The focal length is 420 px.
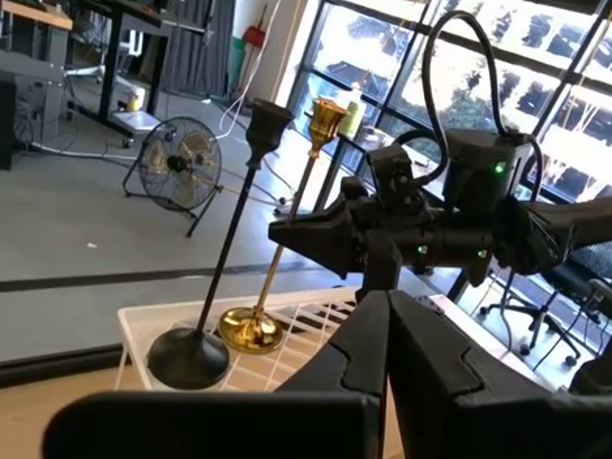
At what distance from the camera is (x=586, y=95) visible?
3029mm

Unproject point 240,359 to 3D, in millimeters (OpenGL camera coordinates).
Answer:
(-62, -125, -411)

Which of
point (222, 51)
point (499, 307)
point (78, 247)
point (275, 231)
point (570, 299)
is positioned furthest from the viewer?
point (222, 51)

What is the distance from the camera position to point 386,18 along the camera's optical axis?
4.169 metres

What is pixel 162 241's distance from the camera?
7.767 ft

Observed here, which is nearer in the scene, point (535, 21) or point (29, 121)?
point (29, 121)

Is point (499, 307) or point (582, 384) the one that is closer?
point (582, 384)

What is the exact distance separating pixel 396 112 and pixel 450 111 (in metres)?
0.552

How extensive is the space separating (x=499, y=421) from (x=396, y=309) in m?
0.047

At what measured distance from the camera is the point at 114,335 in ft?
5.542

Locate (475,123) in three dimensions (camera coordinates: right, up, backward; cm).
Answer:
(152.4, 95.6, -367.2)

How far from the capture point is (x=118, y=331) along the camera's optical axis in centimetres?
170.9

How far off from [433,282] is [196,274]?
1.710 m

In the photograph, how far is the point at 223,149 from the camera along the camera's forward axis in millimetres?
3976

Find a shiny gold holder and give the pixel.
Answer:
(326,123)

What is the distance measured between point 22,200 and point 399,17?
3.531 meters

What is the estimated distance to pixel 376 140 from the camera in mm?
2795

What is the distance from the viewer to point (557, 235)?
39.2 cm
